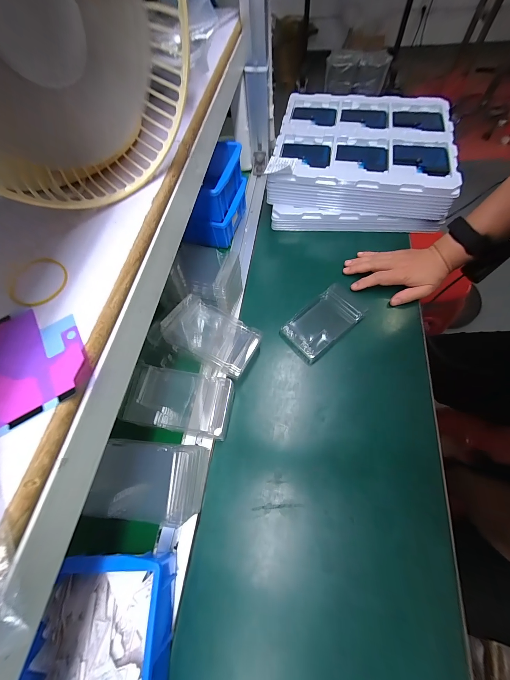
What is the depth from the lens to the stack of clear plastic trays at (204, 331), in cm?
38.1
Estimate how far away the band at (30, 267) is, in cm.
19.5
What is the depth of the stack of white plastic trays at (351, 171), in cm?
53.3
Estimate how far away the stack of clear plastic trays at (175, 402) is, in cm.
34.6
